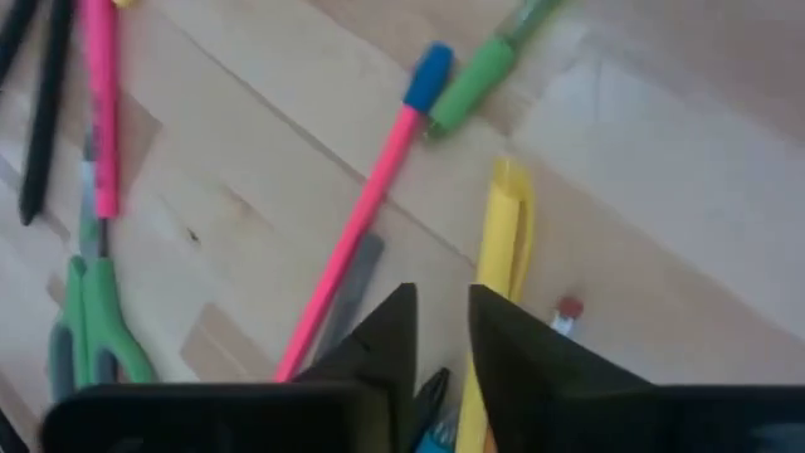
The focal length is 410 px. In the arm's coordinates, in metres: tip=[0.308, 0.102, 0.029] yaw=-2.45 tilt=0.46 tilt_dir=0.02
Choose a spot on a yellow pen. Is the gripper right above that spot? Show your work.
Yellow pen: pixel (503, 239)
Where the gripper would land: (476, 272)
Offset right in the image ≈ 0.009 m
Offset up in the image ≈ 0.013 m
Image right, in the arm's axes = (cos(yaw), sin(yaw)) = (cos(-2.45), sin(-2.45)) = (-0.770, -0.638)
Image up, in the arm's axes = (-sin(yaw), cos(yaw)) = (0.638, -0.770)
Move = offset right × image right + offset up × image up = 0.009 × (-0.770, -0.638) + 0.013 × (0.638, -0.770) = (0.001, -0.016) m
New position = tip + move = (0.308, 0.102) + (0.001, -0.016) = (0.309, 0.086) m
Length of the move = √(0.001² + (-0.016)²) = 0.016 m
Lined up (within 0.02 m)? 0.016 < 0.02, so yes
